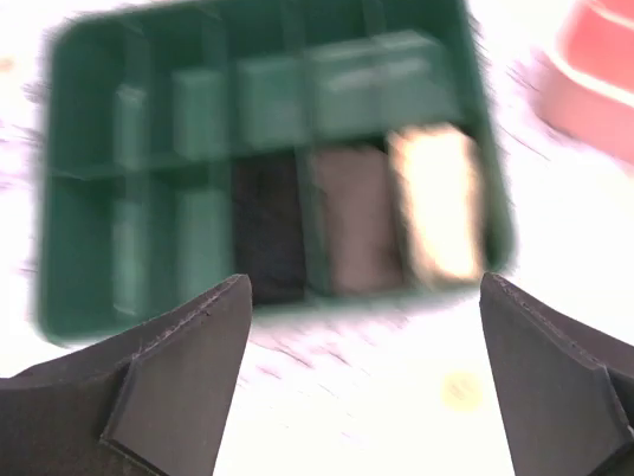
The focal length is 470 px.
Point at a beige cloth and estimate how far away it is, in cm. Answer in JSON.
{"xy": [351, 174], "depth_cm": 31.8}
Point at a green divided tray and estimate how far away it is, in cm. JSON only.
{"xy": [170, 91], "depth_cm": 38.7}
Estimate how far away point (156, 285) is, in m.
0.33
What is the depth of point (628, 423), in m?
0.07
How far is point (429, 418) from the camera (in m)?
0.33
